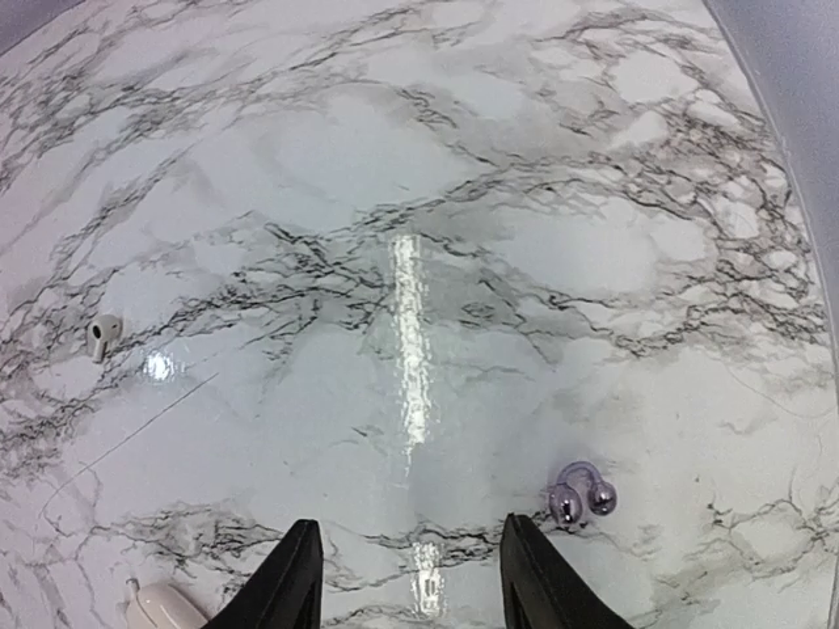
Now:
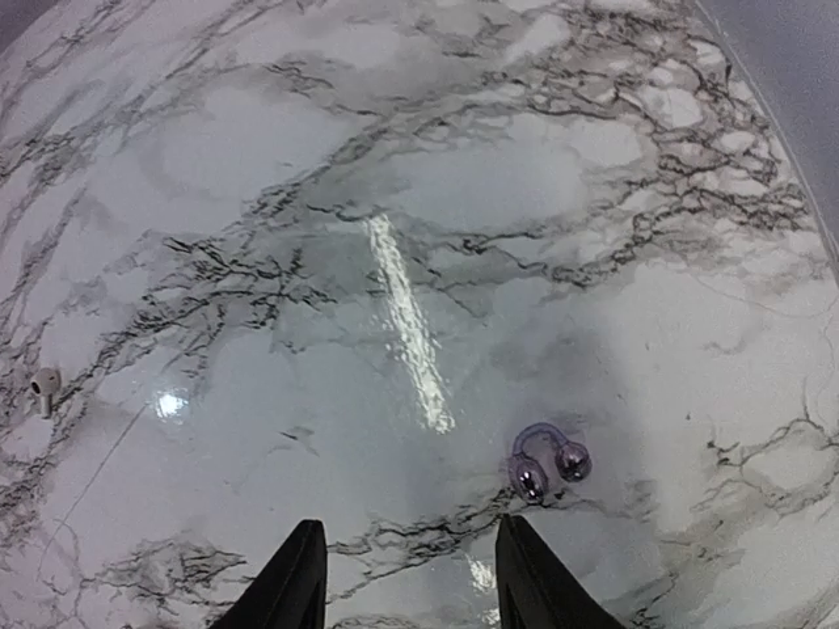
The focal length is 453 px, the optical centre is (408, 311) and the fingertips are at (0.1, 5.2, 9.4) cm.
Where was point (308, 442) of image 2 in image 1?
[377, 441]
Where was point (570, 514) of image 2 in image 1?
[589, 542]
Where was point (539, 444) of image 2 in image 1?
[577, 479]
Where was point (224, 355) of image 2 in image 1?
[311, 347]
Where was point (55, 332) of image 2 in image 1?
[125, 282]
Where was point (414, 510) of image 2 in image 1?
[459, 517]
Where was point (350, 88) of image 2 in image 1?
[473, 133]
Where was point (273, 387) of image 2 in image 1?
[354, 385]
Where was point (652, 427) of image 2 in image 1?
[667, 482]
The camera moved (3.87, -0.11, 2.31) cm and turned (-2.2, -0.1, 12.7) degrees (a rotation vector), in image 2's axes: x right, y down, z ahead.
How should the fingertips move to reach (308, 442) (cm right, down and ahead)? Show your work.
Match in image 1: (377, 441)
Lens distortion: small
Without the rotation = (377, 441) rotated by (2.2, 0.1, -12.7) degrees = (405, 426)
Shift in x = 405 − 308 = 97 px
Pixels from centre = 405 − 408 = -3 px
Depth = (focal length × move right − pixels from centre × move ahead) ÷ shift = (453 × 3.87 − (-3) × 2.31) ÷ 97 = (1753.11 − (-6.93)) ÷ 97 = 1760.04 ÷ 97 = 18.1 cm
Right of the camera ≈ -4.2 cm
Down from the camera ≈ 5.5 cm
From the fingertips = (right, down, depth) − fingertips = (-4.2, 5.5, 18.1) − (0.1, 5.2, 9.4) = (-4.3, 0.3, 8.7) cm
Would closing now pinch that exact spot? no
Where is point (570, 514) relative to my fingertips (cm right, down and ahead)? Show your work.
Match in image 1: (589, 542)
Lens distortion: too large to triangulate
Depth ≈ 15.2 cm
Right of the camera ≈ 6.1 cm
Down from the camera ≈ 7.7 cm
From the fingertips = (right, down, depth) − fingertips = (6.1, 7.7, 15.2) − (0.1, 5.2, 9.4) = (6.0, 2.5, 5.8) cm
Would closing now pinch that exact spot? no
